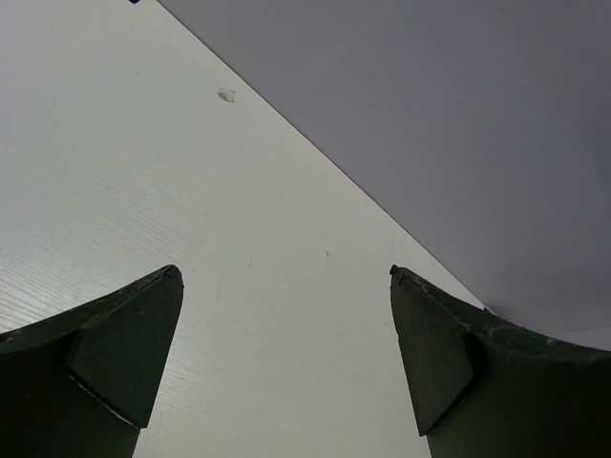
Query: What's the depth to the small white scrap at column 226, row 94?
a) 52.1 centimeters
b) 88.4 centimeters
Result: a
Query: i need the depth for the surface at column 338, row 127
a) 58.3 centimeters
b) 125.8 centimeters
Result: a
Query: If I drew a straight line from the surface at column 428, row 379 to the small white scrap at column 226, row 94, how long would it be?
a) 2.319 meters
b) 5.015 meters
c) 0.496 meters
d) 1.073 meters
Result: c
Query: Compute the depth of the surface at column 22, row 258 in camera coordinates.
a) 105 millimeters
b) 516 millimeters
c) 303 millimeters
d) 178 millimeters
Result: c
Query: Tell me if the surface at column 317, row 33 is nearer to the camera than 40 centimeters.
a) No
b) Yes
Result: a
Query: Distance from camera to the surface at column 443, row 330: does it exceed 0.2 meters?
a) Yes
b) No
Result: b
